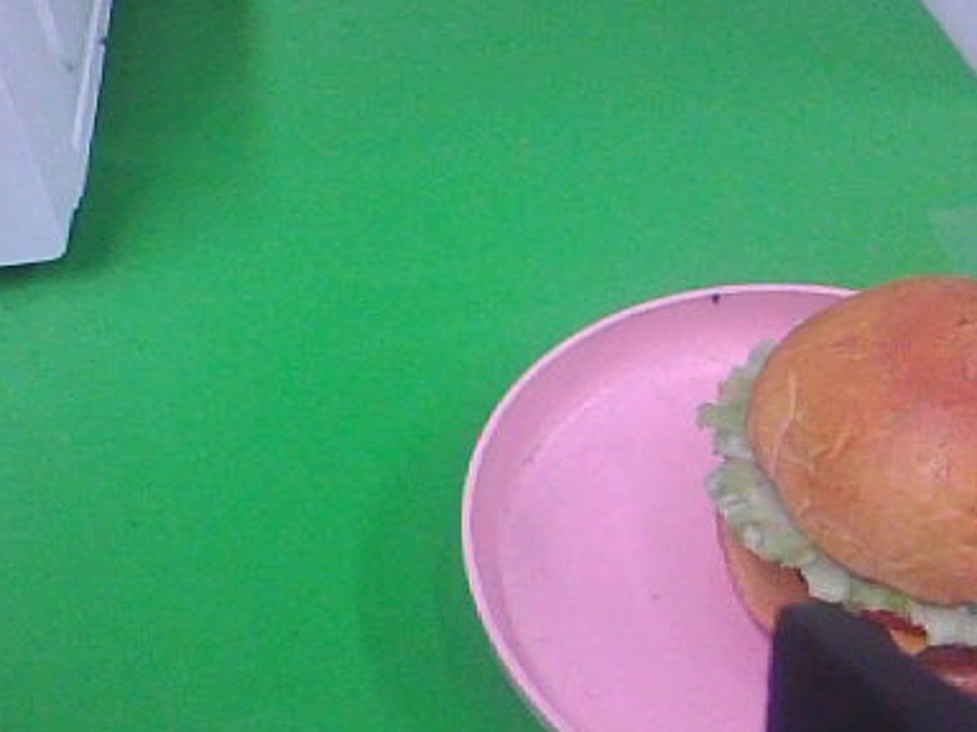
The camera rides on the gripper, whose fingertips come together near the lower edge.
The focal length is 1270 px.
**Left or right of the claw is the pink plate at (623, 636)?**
right

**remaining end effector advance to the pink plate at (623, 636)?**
23.7 cm

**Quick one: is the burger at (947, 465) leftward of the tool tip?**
no

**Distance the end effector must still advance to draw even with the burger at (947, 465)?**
17.0 cm

